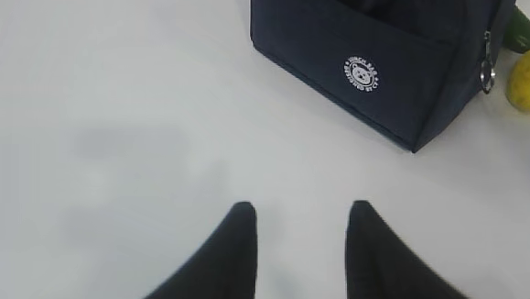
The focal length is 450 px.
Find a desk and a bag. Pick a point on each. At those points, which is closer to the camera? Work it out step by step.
Desk: pixel (136, 93), depth ≈ 45.1 cm
Bag: pixel (383, 11), depth ≈ 32.8 cm
Compare the depths: 32.8 < 45.1
Closer to the camera: bag
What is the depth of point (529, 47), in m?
0.449
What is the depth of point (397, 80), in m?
0.354
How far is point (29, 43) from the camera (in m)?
0.495
